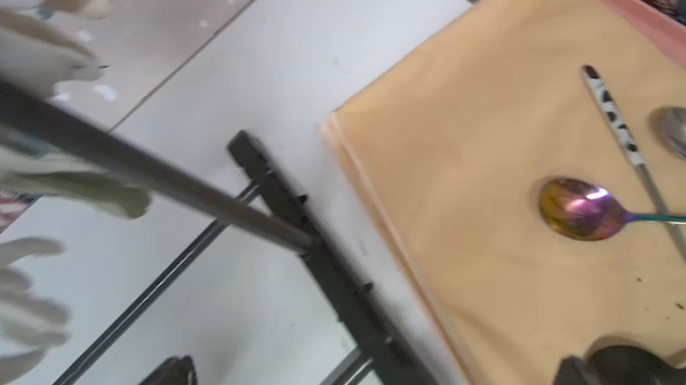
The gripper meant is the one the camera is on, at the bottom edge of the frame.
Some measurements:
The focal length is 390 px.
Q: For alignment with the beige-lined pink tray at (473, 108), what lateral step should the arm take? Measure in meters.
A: 0.085 m to the right to line up with the beige-lined pink tray at (473, 108).
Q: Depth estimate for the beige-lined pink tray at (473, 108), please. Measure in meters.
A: About 0.334 m from the camera.
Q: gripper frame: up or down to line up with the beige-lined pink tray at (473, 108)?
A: To aim directly at the beige-lined pink tray at (473, 108), the end effector must shift, in its own frame, down.
